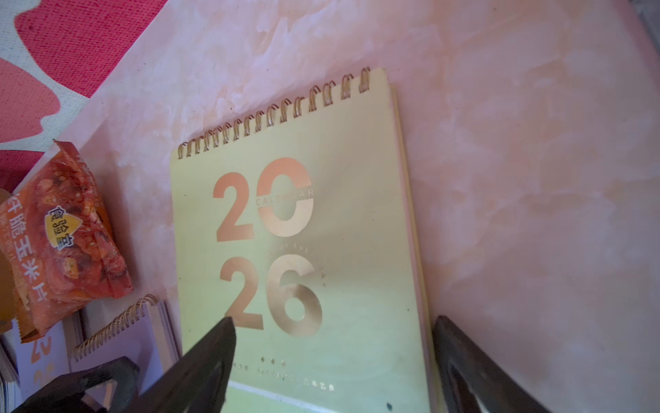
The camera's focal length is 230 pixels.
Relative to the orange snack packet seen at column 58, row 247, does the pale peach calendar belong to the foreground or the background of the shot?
the foreground
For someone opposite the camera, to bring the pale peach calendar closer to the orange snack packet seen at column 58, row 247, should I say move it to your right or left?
right
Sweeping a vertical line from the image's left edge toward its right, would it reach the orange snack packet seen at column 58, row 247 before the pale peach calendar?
yes
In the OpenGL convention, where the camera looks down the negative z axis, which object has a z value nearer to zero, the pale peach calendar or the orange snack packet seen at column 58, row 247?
the pale peach calendar
